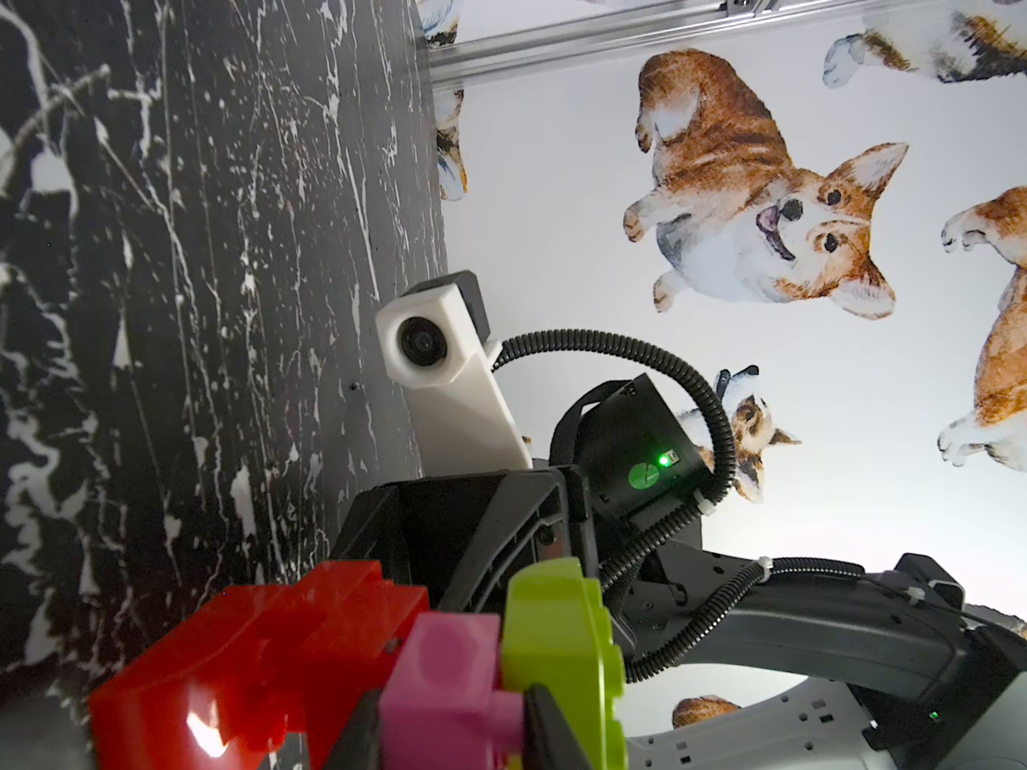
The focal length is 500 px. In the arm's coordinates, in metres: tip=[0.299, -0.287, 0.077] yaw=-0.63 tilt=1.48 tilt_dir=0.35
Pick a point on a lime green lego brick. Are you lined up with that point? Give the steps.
Lime green lego brick: at (556, 637)
Spot straight below the gripper: (219, 715)
Offset right in the image: about -0.005 m (as if seen from straight overhead; perspective puts the point's pixel right of the landing spot)
Offset up in the image: about 0.012 m
Image right, in the arm's axes = (cos(yaw), sin(yaw)) = (cos(-0.63), sin(-0.63)) = (0.808, -0.589)
Image up, in the arm's axes = (-sin(yaw), cos(yaw)) = (0.589, 0.808)
Move = offset right * image right + offset up * image up = -0.005 * (0.808, -0.589) + 0.012 * (0.589, 0.808) = (0.003, 0.013) m
Target = tip + move = (0.299, -0.287) + (0.003, 0.013) = (0.302, -0.274) m
Distance to move = sqrt(0.003^2 + 0.013^2) = 0.013 m
Lined up (within 0.02 m)? 0.013 < 0.02, so yes
